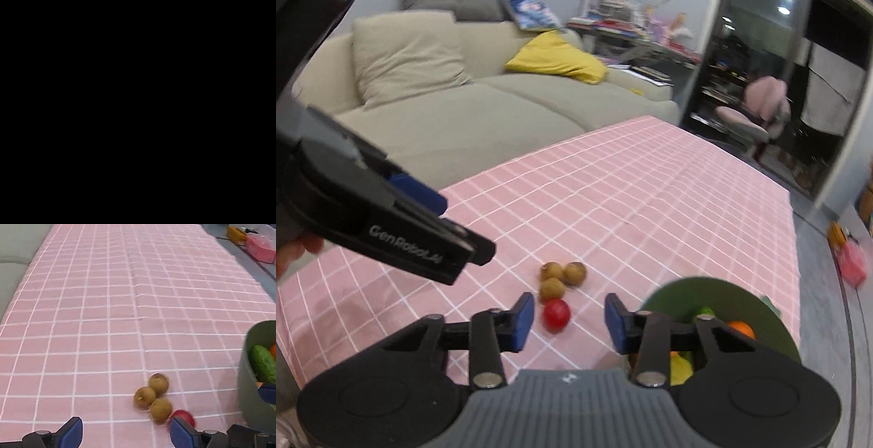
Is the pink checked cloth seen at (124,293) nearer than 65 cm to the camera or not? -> yep
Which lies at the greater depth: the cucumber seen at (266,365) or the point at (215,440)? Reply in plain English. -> Seen from the camera, of the cucumber seen at (266,365) and the point at (215,440) the further one is the cucumber seen at (266,365).
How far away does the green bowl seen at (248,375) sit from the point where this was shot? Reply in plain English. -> The camera is separated from the green bowl seen at (248,375) by 23.6 cm.
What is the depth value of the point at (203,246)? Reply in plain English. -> The point at (203,246) appears at a camera distance of 74.8 cm.
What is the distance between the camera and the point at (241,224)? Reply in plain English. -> The estimated depth of the point at (241,224) from the camera is 229.0 cm.
